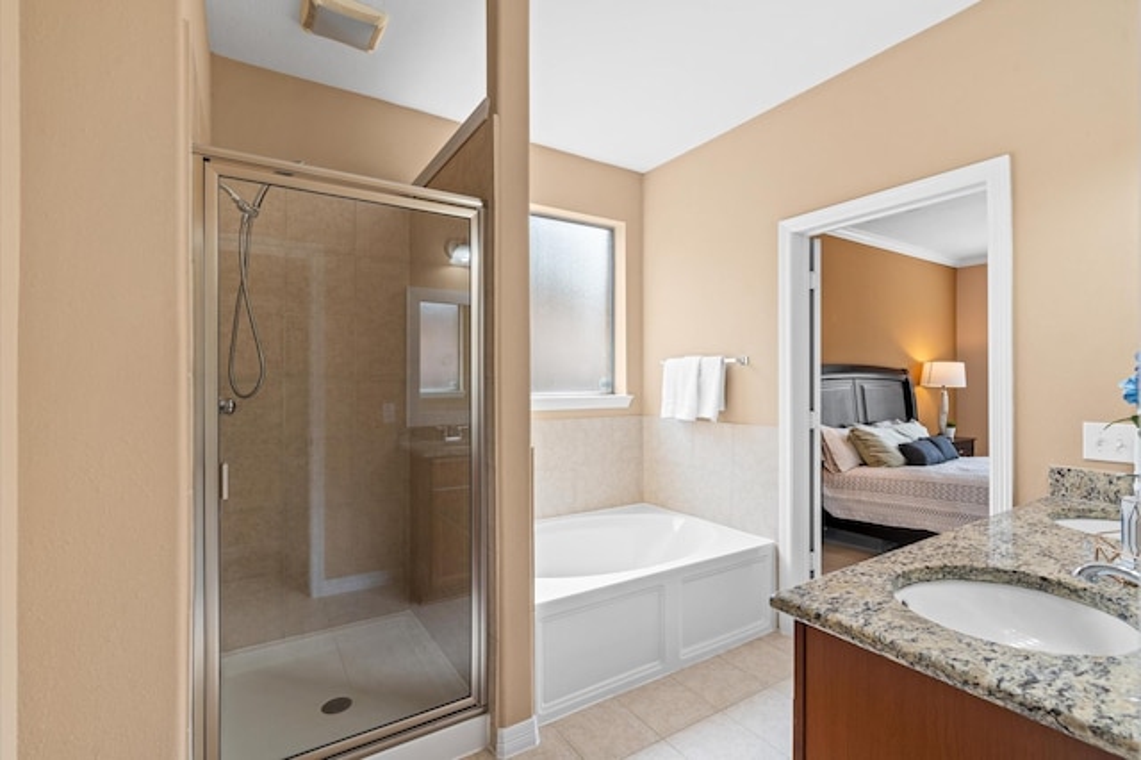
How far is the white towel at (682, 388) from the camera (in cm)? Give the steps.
Endpoints: (682, 357), (679, 420)
Physical size: about 37.0 cm
Size in pixels = sqrt((682 - 679)^2 + (420 - 357)^2) = 63 px
Focal length: about 560 px
Distance from the camera = focal length * physical size / size in pixels = 560 * 37.0 / 63 = 328.9 cm
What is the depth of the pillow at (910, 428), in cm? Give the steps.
Endpoints: (892, 429), (927, 427)
Physical size: about 29.2 cm
Size in pixels = sqrt((927 - 892)^2 + (429 - 427)^2) = 35 px
Distance from the camera = focal length * physical size / size in pixels = 560 * 29.2 / 35 = 467.2 cm
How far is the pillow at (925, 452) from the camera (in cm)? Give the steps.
Endpoints: (898, 446), (946, 461)
Physical size: about 37.3 cm
Size in pixels = sqrt((946 - 898)^2 + (461 - 446)^2) = 50 px
Distance from the camera = focal length * physical size / size in pixels = 560 * 37.3 / 50 = 417.8 cm
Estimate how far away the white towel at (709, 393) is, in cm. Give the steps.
Endpoints: (713, 356), (710, 421)
Physical size: about 36.1 cm
Size in pixels = sqrt((713 - 710)^2 + (421 - 356)^2) = 65 px
Distance from the camera = focal length * physical size / size in pixels = 560 * 36.1 / 65 = 311.0 cm
